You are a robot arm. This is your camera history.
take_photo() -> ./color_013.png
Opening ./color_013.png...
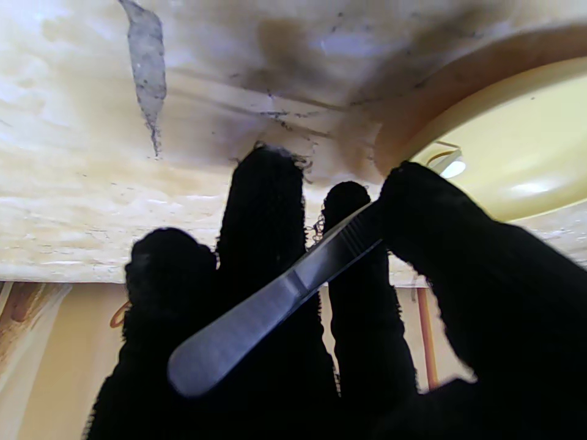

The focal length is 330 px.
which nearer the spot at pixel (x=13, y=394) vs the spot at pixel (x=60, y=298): The spot at pixel (x=13, y=394)
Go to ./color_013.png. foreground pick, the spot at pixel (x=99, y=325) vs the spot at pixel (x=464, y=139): The spot at pixel (x=464, y=139)
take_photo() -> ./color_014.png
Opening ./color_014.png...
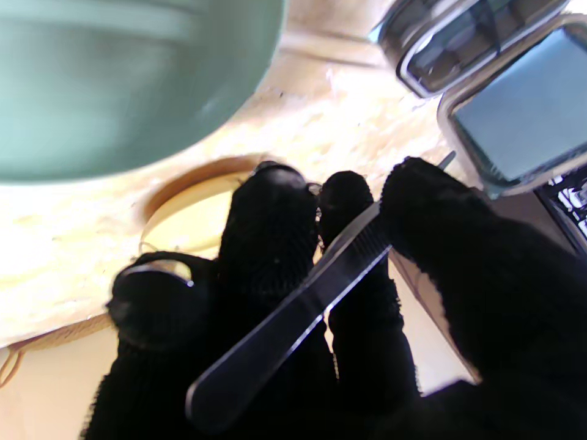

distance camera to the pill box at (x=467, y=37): 140 millimetres
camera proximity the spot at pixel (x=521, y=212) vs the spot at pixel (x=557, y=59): The spot at pixel (x=557, y=59)
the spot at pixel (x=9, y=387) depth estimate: 351 millimetres
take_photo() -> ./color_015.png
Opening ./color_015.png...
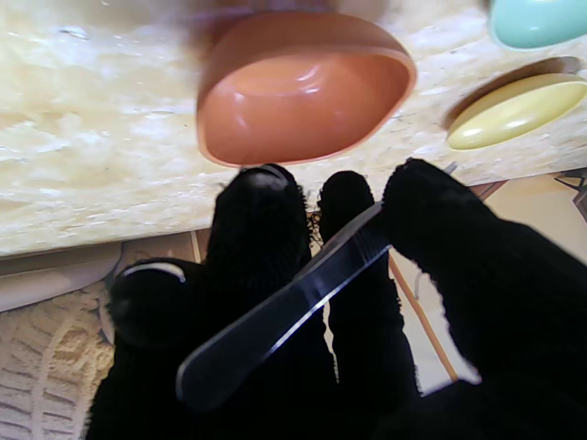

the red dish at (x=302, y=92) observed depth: 181 millimetres
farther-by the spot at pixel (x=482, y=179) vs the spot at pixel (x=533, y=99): 287 millimetres
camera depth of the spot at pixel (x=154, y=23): 131 millimetres
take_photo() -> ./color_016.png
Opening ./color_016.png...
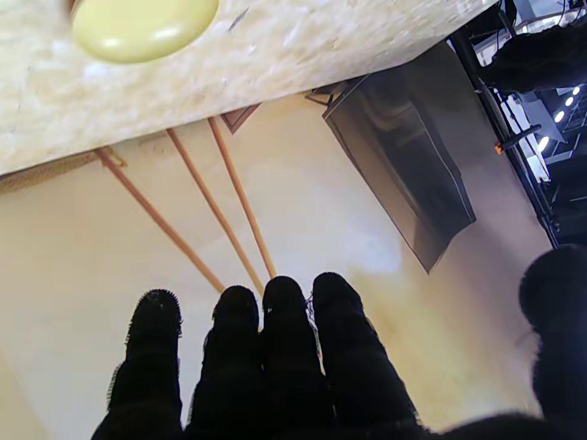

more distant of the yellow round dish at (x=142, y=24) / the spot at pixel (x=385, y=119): The spot at pixel (x=385, y=119)
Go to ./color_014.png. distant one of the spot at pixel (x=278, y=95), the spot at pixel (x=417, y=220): The spot at pixel (x=278, y=95)
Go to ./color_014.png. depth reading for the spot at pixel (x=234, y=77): 102 millimetres
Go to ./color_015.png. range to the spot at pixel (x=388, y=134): 279 millimetres
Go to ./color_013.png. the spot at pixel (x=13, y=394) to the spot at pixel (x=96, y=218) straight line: 180 millimetres
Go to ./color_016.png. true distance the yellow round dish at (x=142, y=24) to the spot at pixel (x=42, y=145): 216 millimetres
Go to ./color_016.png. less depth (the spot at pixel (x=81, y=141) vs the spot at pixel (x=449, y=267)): The spot at pixel (x=81, y=141)
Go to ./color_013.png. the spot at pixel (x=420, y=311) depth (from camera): 402 millimetres
